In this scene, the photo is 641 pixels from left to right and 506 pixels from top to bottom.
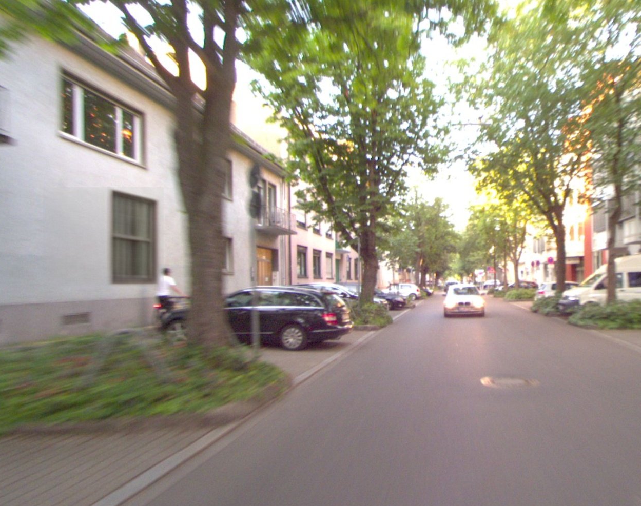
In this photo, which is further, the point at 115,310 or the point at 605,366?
the point at 115,310

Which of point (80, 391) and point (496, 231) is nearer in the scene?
point (80, 391)

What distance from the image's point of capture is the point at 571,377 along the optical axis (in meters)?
7.01

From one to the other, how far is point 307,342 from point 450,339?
13.6ft

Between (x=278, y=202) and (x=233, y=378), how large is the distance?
65.6ft

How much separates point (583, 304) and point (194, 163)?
14.0m

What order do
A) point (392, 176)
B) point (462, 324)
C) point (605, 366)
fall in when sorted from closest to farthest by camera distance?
point (605, 366)
point (462, 324)
point (392, 176)

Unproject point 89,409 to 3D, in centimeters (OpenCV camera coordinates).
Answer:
(-229, 168, 563)

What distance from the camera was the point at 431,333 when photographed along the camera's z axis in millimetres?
14067

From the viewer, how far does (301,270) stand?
29.7 meters

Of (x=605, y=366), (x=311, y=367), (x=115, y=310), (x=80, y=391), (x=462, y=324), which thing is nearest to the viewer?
(x=80, y=391)

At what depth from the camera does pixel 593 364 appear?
25.8 ft

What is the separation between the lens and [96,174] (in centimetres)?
1414

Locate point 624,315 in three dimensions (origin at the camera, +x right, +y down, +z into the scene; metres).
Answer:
(9.16, 1.86, 12.23)

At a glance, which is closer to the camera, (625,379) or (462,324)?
(625,379)

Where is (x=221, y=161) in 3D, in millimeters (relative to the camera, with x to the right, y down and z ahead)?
(-1125, -1139, 6584)

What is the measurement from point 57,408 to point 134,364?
1.12 m

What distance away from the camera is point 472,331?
13.9m

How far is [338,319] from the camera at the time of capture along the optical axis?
36.7 ft

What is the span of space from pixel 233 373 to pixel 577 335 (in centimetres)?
1031

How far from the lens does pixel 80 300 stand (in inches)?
526

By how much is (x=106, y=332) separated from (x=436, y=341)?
8670 mm

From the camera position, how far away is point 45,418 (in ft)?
17.4
